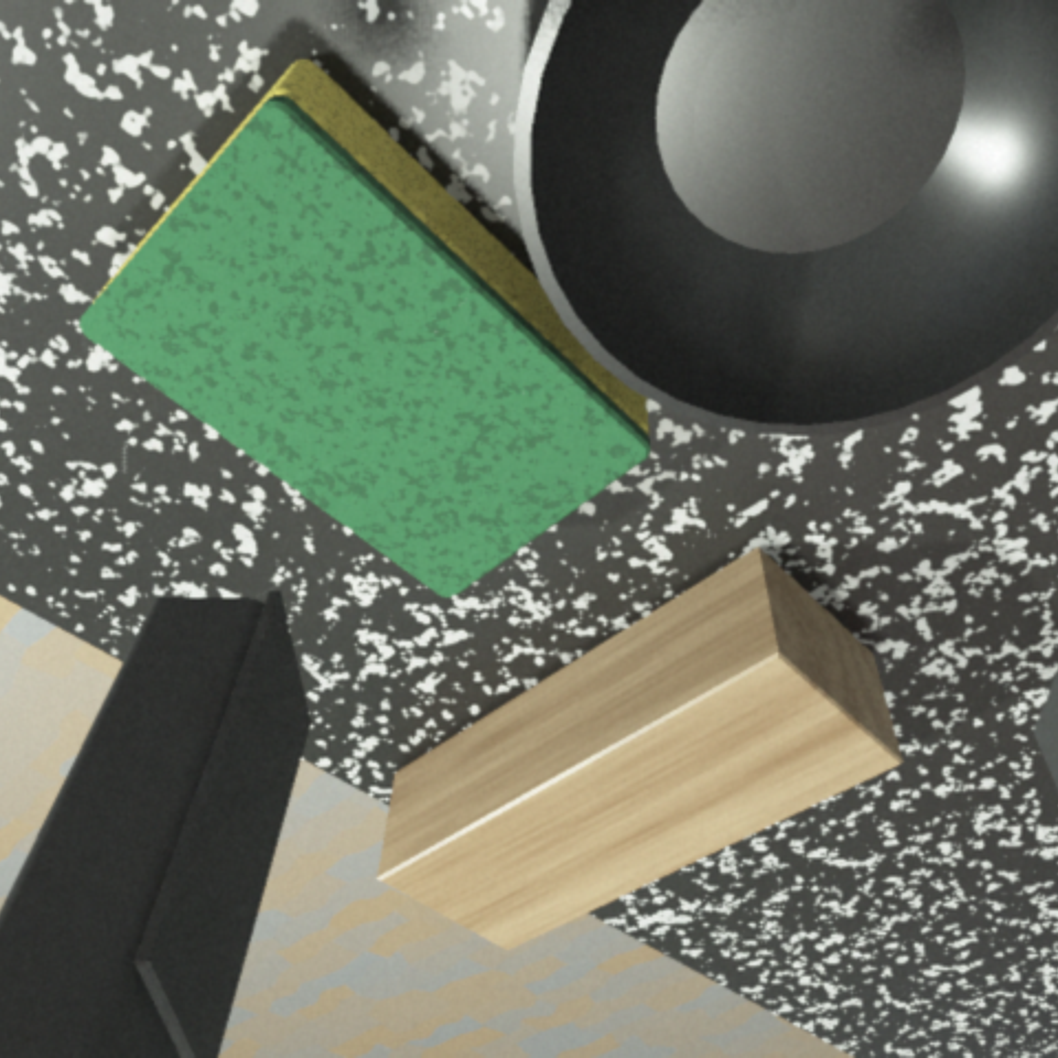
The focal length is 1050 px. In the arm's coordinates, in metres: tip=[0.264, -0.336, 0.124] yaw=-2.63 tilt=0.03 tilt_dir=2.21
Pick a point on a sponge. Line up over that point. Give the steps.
Sponge: pixel (369, 342)
Going straight down, the gripper lands at: (634, 193)
Gap right in the picture ≈ -0.057 m
Gap up in the picture ≈ -0.025 m
Picture right, in the arm's axes = (cos(yaw), sin(yaw)) = (cos(-2.63), sin(-2.63)) = (-0.872, -0.490)
Picture up, in the arm's axes = (-sin(yaw), cos(yaw)) = (0.490, -0.872)
Move = gap right × picture right + gap up × picture up = -0.057 × (-0.872, -0.490) + (-0.025) × (0.490, -0.872) = (0.037, 0.050) m
Target = tip + move = (0.264, -0.336) + (0.037, 0.050) = (0.301, -0.286) m
Length of the move = √(0.037² + 0.050²) = 0.062 m
Lined up to begin with (within 0.02 m)? 0.062 ≥ 0.02, so no
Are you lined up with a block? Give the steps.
Block: pixel (640, 757)
Going straight down, the gripper lands at: (634, 193)
Gap right in the picture ≈ 0.007 m
Gap up in the picture ≈ -0.149 m
Picture right, in the arm's axes = (cos(yaw), sin(yaw)) = (cos(-2.63), sin(-2.63)) = (-0.872, -0.490)
Picture up, in the arm's axes = (-sin(yaw), cos(yaw)) = (0.490, -0.872)
Move = gap right × picture right + gap up × picture up = 0.007 × (-0.872, -0.490) + (-0.149) × (0.490, -0.872) = (-0.079, 0.126) m
Target = tip + move = (0.264, -0.336) + (-0.079, 0.126) = (0.185, -0.210) m
Length of the move = √((-0.079)² + 0.126²) = 0.149 m
Lined up (within 0.02 m)? 0.149 ≥ 0.02, so no
